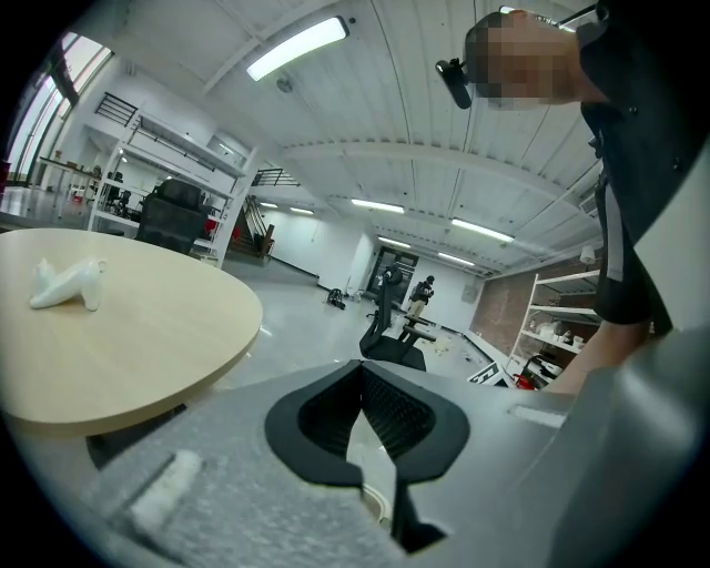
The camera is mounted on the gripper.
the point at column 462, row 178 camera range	2.10 meters.
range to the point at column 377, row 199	3.94 meters.
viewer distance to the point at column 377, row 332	1.27 meters.
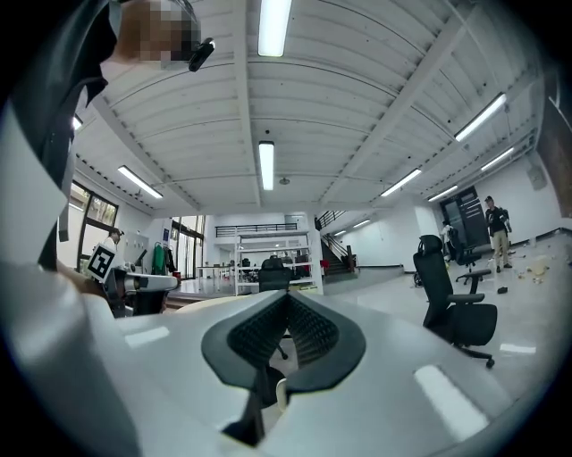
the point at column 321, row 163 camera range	2.53 meters.
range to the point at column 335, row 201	4.29 meters.
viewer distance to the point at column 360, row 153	2.09 meters.
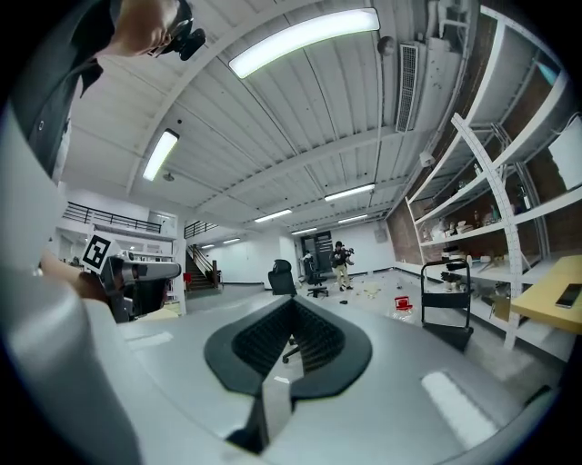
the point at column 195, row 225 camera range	6.04 meters.
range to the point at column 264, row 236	5.51 meters.
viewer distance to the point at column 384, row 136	1.65 meters.
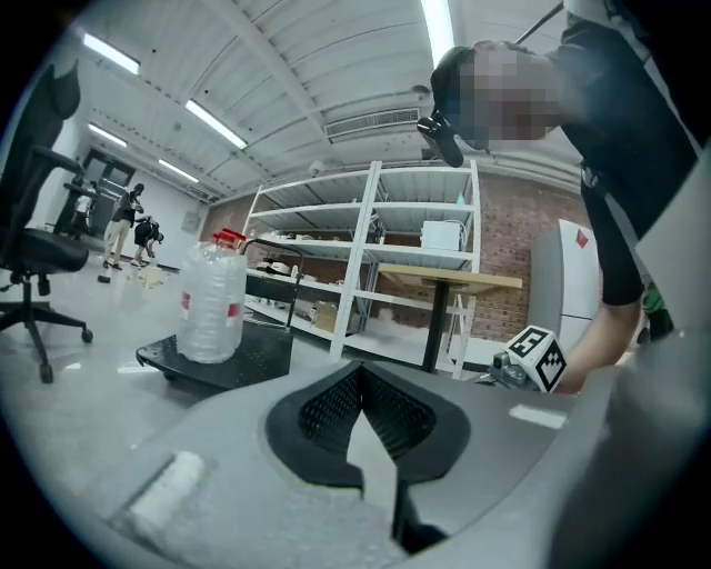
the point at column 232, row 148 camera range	2.25 meters.
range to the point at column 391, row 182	1.69 meters.
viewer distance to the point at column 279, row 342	0.94 meters.
